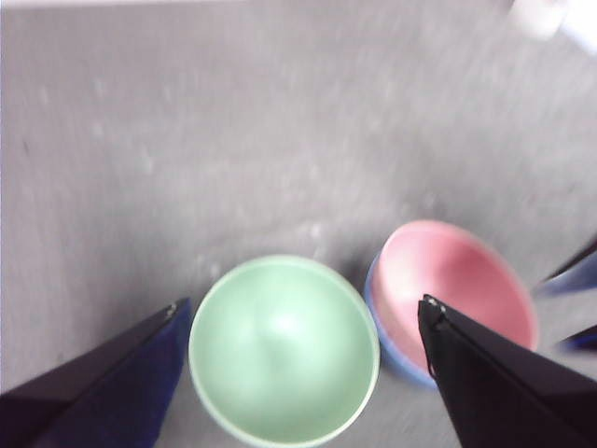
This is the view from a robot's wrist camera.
How far would my fingertips travel in a straight line to get to the green bowl at (284, 350)?
[1] 0.076 m [2] 0.290 m [3] 0.565 m [4] 0.149 m

[2] 0.290 m

Is the red bowl at (457, 290) left or right of the robot hand?
[1] left [2] right

[2] right

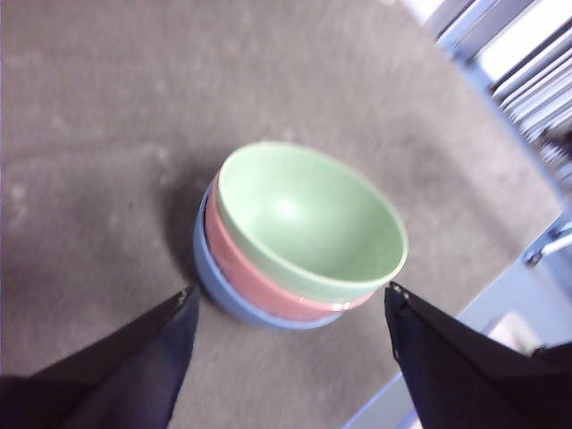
How far would my fingertips travel in a straight line to get to the red bowl at (234, 269)?
[1] 0.211 m [2] 0.319 m [3] 0.139 m

[3] 0.139 m

Is the green bowl at (308, 219) left or right of the robot hand?
[1] right [2] left

[1] right

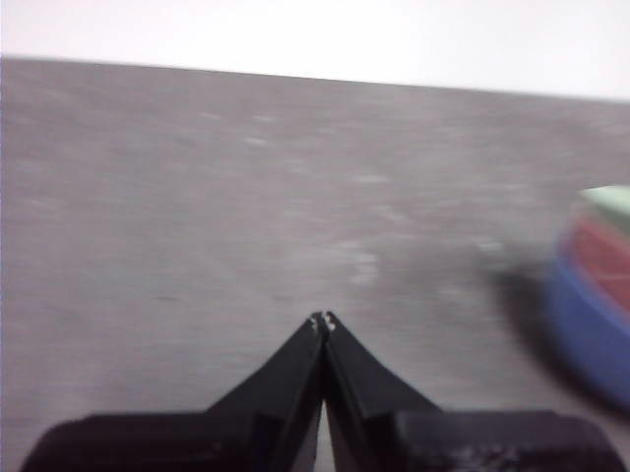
How far would my fingertips travel in a straight line to get to the red bowl at (607, 258)?
[1] 0.091 m [2] 0.197 m [3] 0.429 m [4] 0.042 m

[2] 0.197 m

Is the green bowl at (612, 206) left or right of the robot hand?
[1] left [2] right

[2] right

